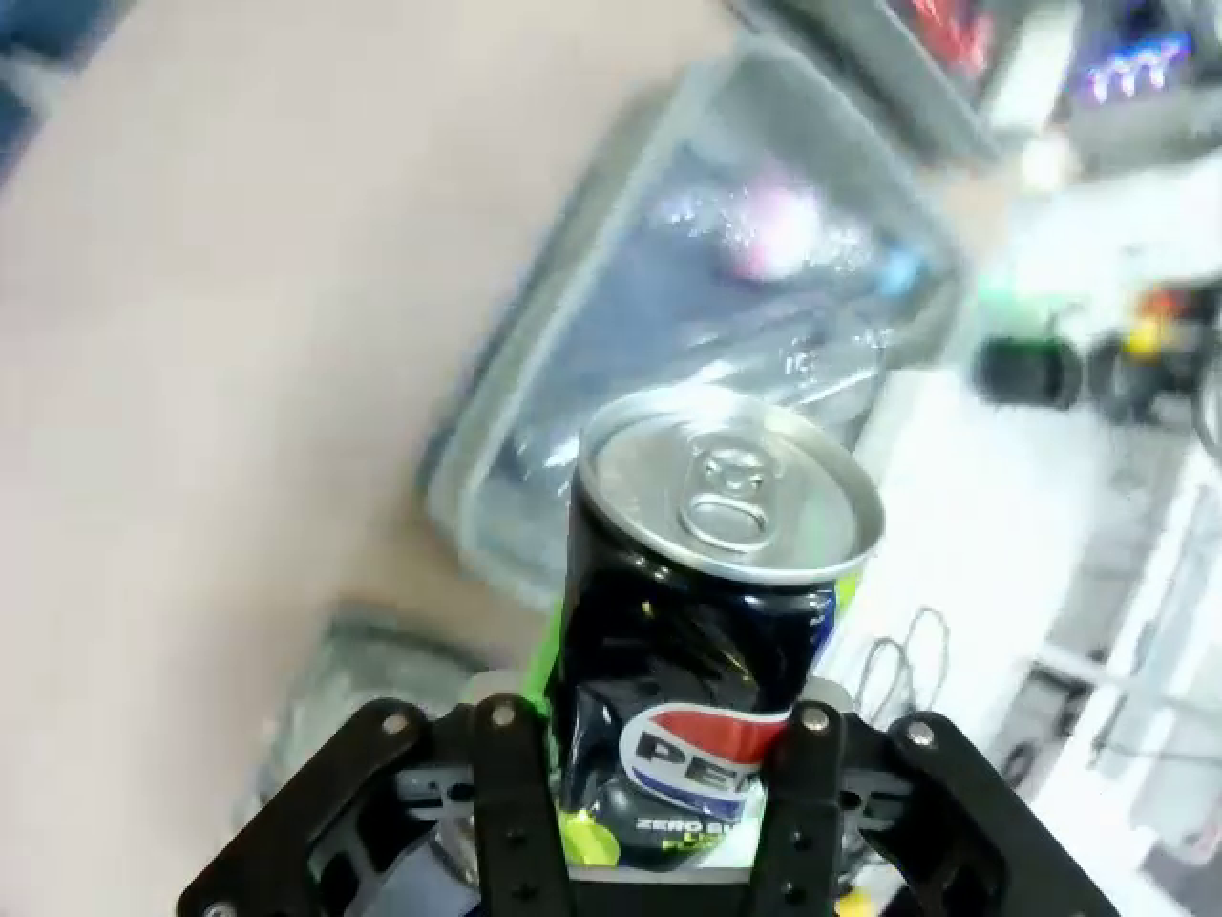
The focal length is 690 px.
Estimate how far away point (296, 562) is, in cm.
36.4
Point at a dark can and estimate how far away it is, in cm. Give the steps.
Pixel: (718, 520)
Opposite edges: (563, 615), (820, 647)
Span in pixels = sqrt((820 - 563)^2 + (647 - 615)^2) = 259 px
True span: about 4.1 cm
Depth = focal length * true span / span in pixels = 690 * 4.1 / 259 = 10.9 cm
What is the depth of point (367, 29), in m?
0.326
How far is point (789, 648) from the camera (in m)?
0.102
